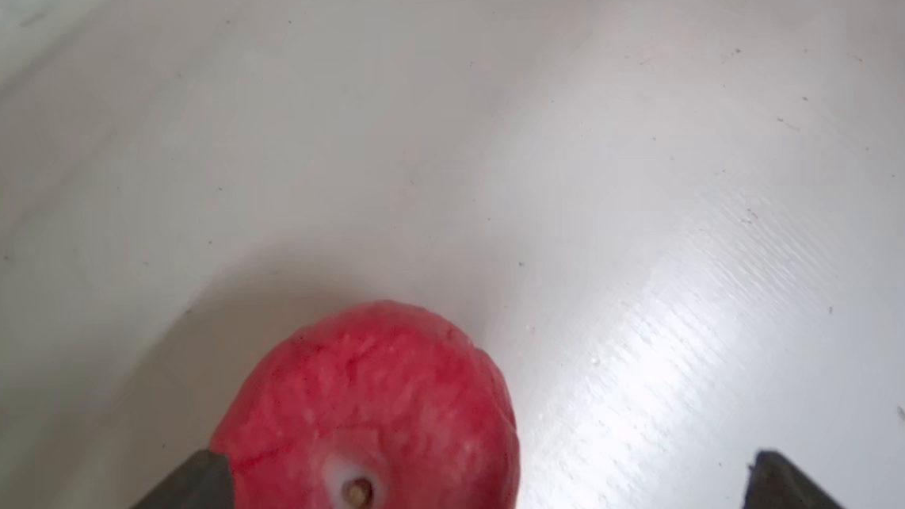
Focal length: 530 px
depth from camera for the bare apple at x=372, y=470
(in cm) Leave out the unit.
11.6
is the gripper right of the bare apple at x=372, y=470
yes
